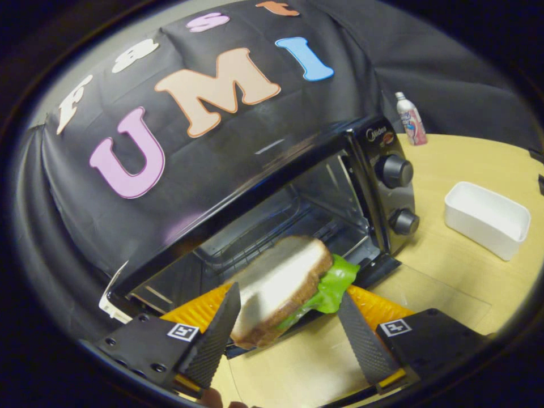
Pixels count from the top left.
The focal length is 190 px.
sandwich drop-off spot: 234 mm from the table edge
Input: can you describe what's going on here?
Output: a two-jawed gripper is holding a sandwich with some green lettuce in front of an open toaster oven. the oven sits on a light wooden-looking table with a white container and a bottle off to the right, and there's black fabric with colourful letters behind it.
Input: Work out how far the bottle located at [411, 119] is from the camera's viewpoint. No need to be exact.
Output: Approx. 36 centimeters
Input: The lettuce located at [337, 285] or the surface at [370, 195], which one's closer?
Output: The lettuce located at [337, 285]
Input: Distance, the lettuce located at [337, 285] to the sandwich located at [283, 289]? No need to be exact.
Output: Approx. 4 centimeters
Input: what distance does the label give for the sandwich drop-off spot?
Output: the label says 234 mm from the table edge.
Input: Along the camera's depth axis, how much farther is the surface at [430, 205] than the knobs located at [395, 171]? No need to be exact.
Output: Approx. 9 centimeters
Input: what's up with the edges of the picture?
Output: dark, rounded vignette
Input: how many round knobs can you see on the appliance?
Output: there are two knobs.
